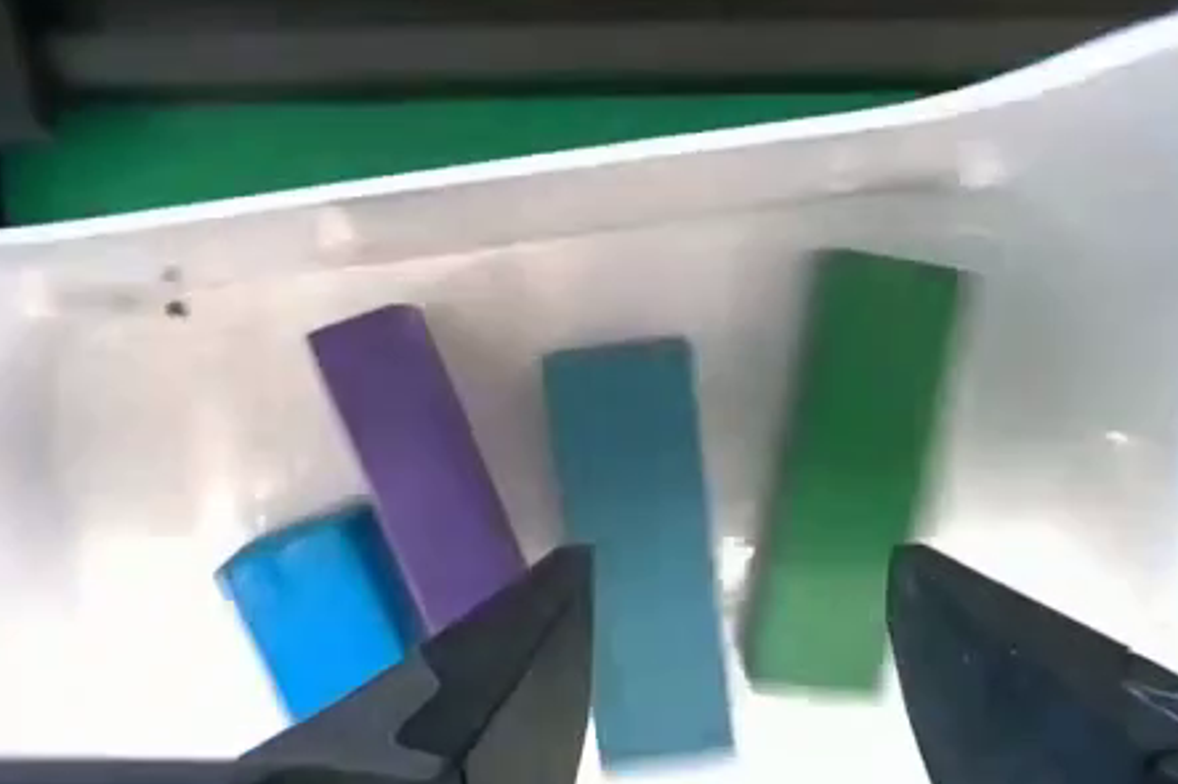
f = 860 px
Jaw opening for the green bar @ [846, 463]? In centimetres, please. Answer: 2.8 cm
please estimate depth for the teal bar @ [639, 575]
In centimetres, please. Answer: 14.7 cm
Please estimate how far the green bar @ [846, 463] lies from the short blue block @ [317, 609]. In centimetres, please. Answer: 9.3 cm
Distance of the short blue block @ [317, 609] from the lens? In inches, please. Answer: 5.7 in
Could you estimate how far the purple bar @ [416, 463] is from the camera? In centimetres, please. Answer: 13.3 cm
